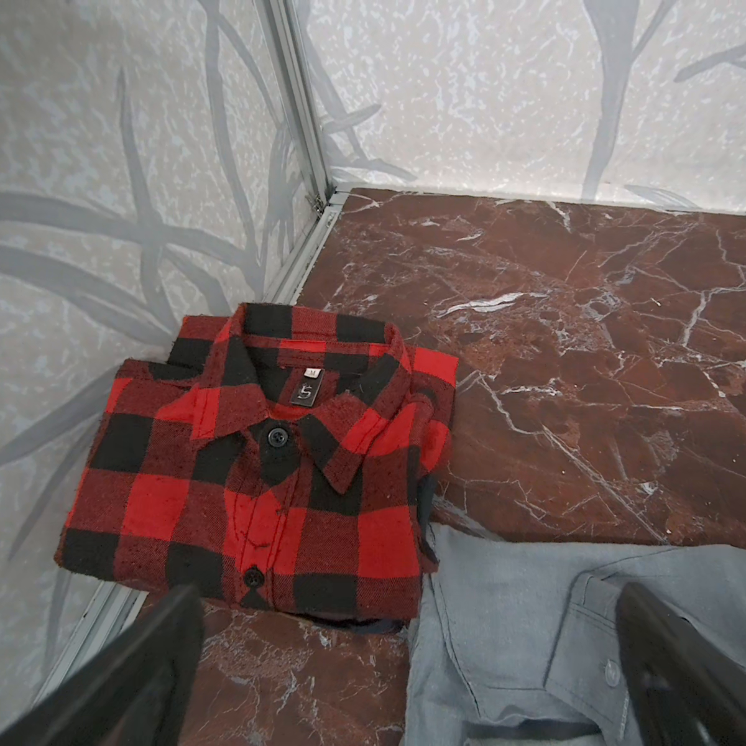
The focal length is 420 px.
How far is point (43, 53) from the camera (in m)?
0.283
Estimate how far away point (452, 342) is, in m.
0.438
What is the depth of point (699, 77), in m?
0.455
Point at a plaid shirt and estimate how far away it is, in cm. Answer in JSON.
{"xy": [247, 495], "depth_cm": 26.0}
